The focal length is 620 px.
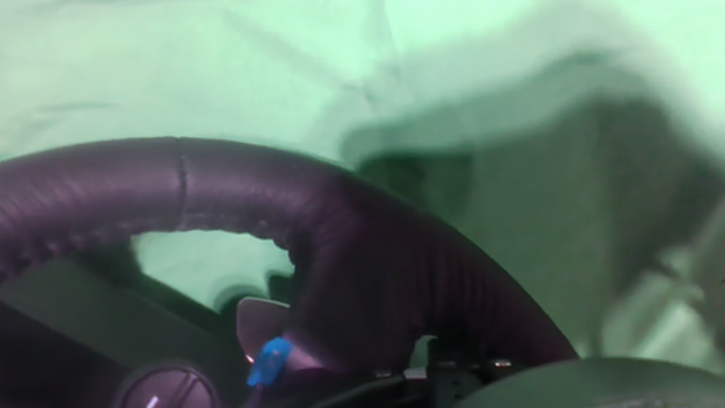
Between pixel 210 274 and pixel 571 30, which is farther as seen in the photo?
pixel 210 274

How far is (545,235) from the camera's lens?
11.74 inches

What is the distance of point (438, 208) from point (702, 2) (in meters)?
0.143

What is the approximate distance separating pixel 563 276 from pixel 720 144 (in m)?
0.090

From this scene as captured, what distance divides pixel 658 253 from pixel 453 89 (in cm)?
12.4

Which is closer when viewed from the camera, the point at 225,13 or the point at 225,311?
the point at 225,13

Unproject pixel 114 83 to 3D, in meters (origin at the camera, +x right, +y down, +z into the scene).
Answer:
(-0.116, -0.056, 0.289)

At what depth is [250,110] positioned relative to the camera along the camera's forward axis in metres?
0.290

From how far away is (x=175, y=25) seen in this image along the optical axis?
28.2 cm

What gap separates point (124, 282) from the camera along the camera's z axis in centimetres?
31.3

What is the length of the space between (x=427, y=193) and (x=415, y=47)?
0.221 ft

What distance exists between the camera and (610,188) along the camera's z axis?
29.1 centimetres

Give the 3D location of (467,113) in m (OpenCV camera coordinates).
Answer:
(0.048, -0.042, 0.286)

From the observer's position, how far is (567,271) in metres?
0.302

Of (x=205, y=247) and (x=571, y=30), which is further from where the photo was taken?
(x=205, y=247)

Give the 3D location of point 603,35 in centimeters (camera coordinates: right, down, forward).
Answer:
(10.5, -7.4, 27.6)

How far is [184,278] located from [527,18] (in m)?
0.204

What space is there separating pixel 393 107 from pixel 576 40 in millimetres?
85

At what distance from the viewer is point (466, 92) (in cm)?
28.4

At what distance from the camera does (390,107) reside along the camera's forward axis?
28.7 cm

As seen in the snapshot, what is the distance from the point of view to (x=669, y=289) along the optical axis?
30.2 cm
